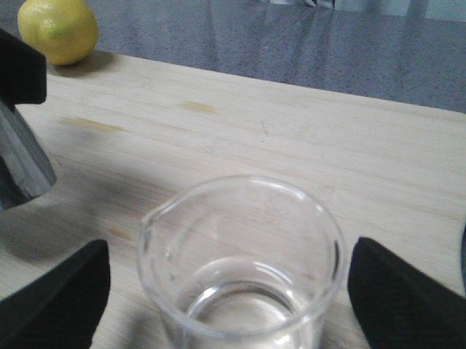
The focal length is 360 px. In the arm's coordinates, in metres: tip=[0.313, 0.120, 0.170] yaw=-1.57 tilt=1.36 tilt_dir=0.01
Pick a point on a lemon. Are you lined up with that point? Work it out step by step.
Lemon: at (60, 28)
Going straight down, the gripper lands at: (243, 322)
Error right in the picture ≈ -0.140 m
Error up in the picture ≈ 0.236 m
Picture right, in the arm's axes = (cos(yaw), sin(yaw)) = (cos(-1.57), sin(-1.57)) = (0.001, -1.000)
Picture up, in the arm's axes = (-sin(yaw), cos(yaw)) = (1.000, 0.001)
Move = error right × picture right + error up × picture up = -0.140 × (0.001, -1.000) + 0.236 × (1.000, 0.001) = (0.236, 0.140) m
New position = tip + move = (0.313, 0.120) + (0.236, 0.140) = (0.549, 0.260) m
Distance to move = √(0.236² + 0.140²) = 0.274 m
Lined up (within 0.02 m)? 0.274 ≥ 0.02, so no
